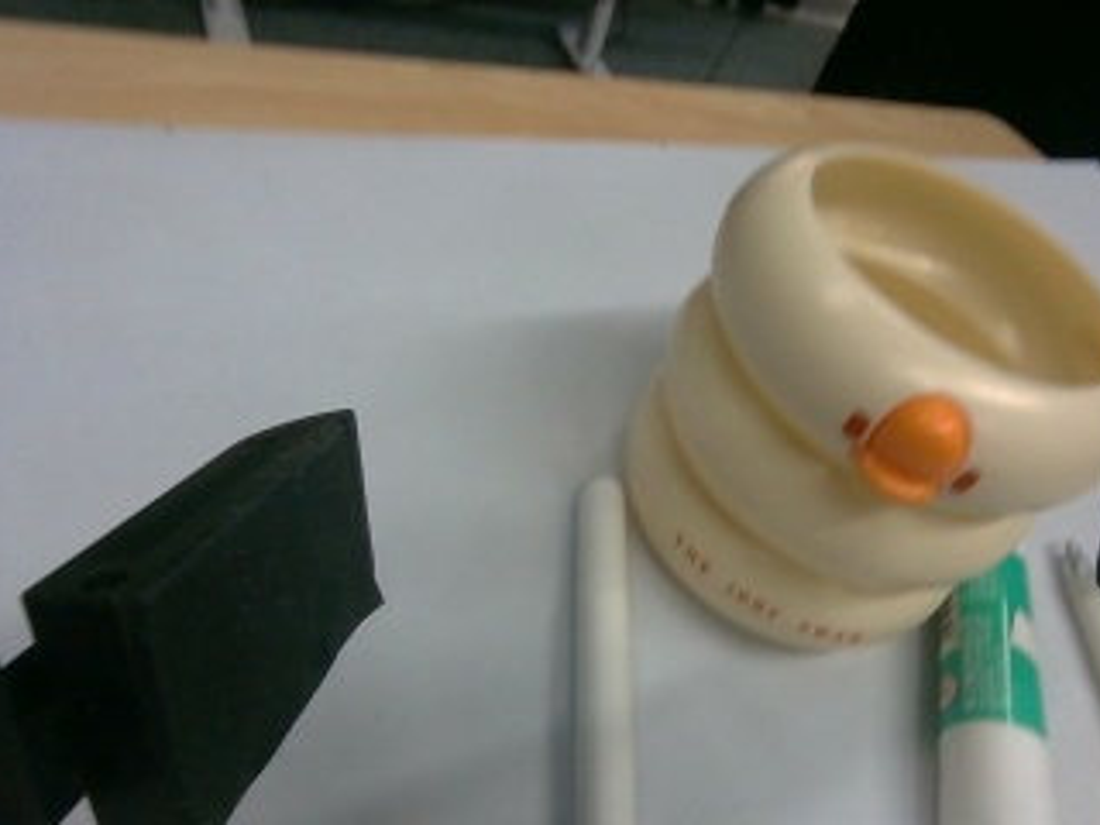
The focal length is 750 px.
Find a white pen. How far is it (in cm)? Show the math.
Position in the image: (599, 651)
Edge pixels: (575, 651), (630, 651)
Apparent size = 630 − 575 = 55 px
Physical size ≈ 1.3 cm
Distance from the camera = focal length × physical size ÷ apparent size = 750 × 1.3 ÷ 55 = 17.7 cm
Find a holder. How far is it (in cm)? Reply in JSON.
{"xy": [795, 465], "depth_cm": 15.3}
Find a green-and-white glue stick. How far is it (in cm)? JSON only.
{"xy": [988, 685], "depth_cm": 18.6}
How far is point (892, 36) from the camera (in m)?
1.382
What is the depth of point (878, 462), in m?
0.137
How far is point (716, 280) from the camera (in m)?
0.161
